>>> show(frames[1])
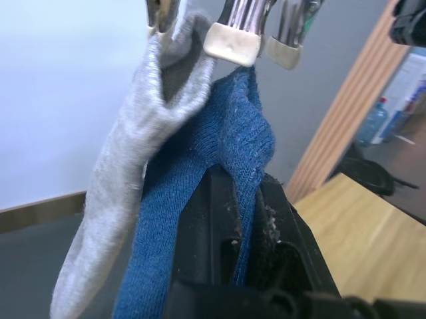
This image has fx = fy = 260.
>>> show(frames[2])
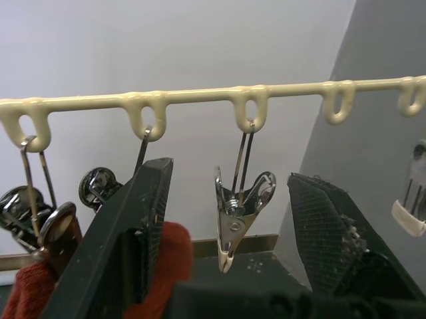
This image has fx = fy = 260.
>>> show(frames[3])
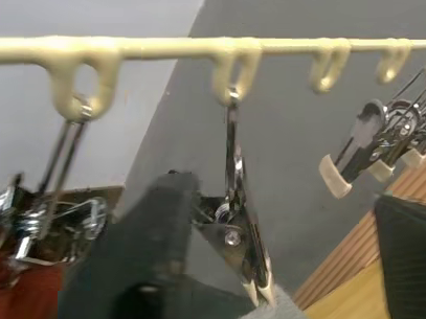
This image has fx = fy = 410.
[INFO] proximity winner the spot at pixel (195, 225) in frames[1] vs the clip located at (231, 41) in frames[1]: the spot at pixel (195, 225) in frames[1]
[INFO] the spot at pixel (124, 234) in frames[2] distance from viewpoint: 6 cm
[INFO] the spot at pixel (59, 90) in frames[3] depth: 11 cm
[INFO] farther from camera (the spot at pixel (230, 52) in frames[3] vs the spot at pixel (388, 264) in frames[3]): the spot at pixel (230, 52) in frames[3]
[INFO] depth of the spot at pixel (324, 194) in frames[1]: 42 cm
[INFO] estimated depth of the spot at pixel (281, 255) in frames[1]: 6 cm
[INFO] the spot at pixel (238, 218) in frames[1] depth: 6 cm
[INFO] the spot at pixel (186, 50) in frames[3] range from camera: 13 cm
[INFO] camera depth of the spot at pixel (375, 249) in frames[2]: 6 cm
